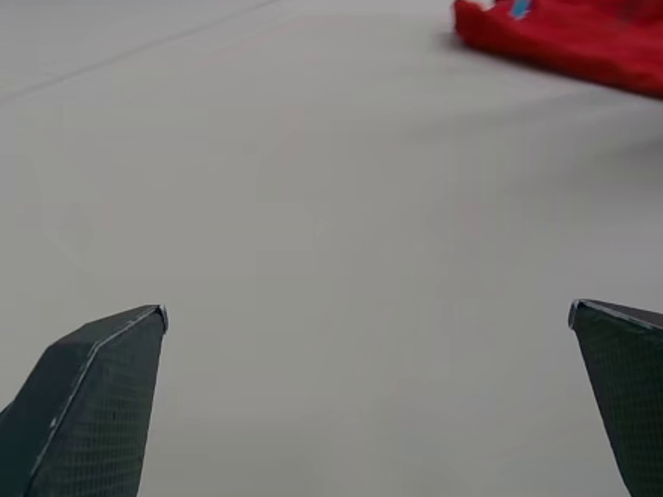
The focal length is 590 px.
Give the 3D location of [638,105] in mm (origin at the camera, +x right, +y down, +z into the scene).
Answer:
(217, -101, 431)

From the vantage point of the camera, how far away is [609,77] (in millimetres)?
419

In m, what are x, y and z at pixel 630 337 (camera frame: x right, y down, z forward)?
(0.043, 0.013, 0.086)

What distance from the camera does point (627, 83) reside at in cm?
40.5

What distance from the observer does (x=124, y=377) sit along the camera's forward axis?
79mm

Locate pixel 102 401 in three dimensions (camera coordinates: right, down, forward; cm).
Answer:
(-2.8, 1.9, 7.1)

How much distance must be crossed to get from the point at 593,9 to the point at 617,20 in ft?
0.066

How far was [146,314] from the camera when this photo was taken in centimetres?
9.3

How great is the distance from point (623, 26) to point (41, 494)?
525 millimetres

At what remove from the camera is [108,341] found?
76mm

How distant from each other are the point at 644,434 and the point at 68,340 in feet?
0.258

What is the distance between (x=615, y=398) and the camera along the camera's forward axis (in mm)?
90

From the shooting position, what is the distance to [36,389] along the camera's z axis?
0.215ft

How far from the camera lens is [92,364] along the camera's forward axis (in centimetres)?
6.9

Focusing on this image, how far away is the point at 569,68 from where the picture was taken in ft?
1.403
